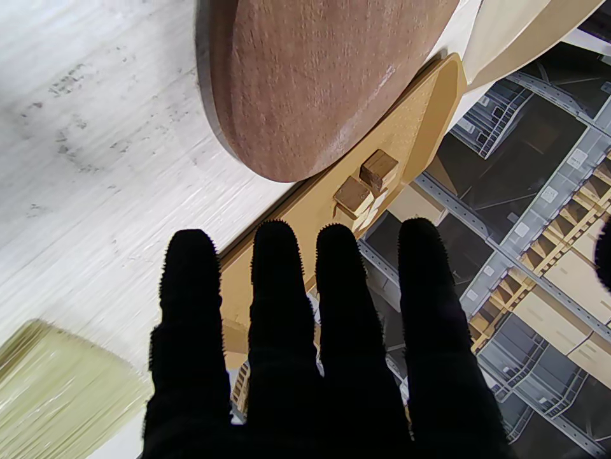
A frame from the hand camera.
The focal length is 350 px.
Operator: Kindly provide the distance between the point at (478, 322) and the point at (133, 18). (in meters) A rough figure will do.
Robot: Around 0.60 m
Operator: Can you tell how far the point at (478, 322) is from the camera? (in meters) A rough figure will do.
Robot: Around 0.56 m
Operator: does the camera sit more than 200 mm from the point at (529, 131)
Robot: Yes
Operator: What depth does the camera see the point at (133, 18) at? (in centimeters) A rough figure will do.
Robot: Around 11 cm
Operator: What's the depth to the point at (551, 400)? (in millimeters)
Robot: Around 519 mm
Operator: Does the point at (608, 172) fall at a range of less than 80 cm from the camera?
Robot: Yes
